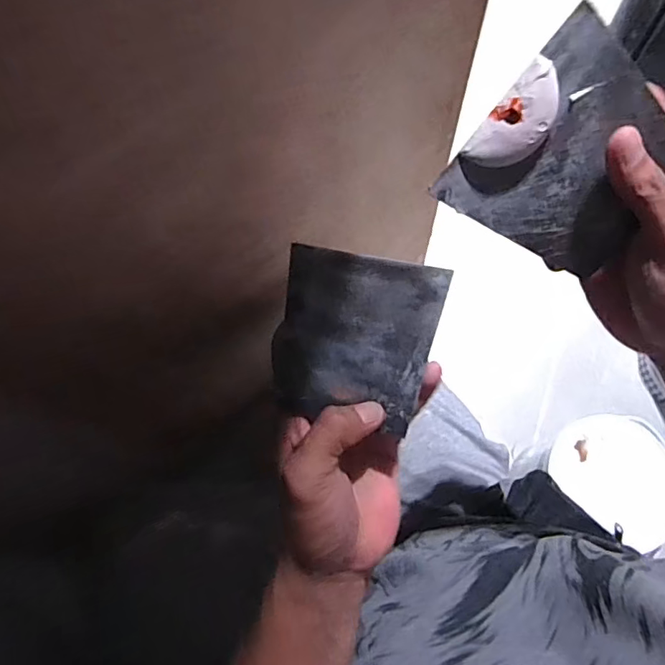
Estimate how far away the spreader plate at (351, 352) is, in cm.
30.9
